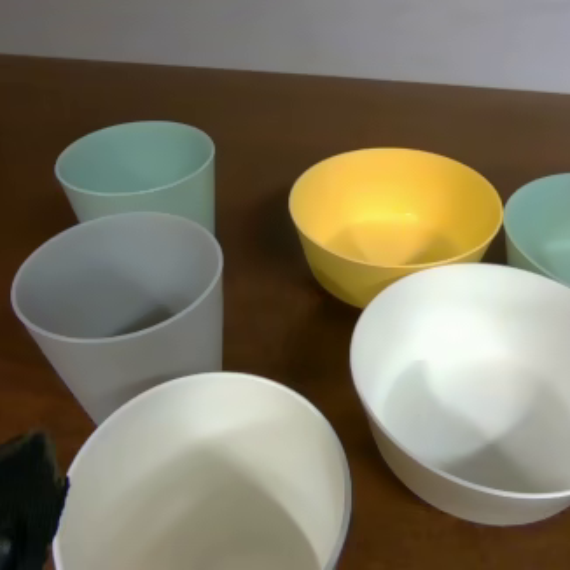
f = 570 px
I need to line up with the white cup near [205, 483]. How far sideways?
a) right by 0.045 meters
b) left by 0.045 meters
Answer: b)
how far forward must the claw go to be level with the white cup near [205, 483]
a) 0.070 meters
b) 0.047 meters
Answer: a)
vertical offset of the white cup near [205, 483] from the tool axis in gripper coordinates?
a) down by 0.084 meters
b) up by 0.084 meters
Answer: a)
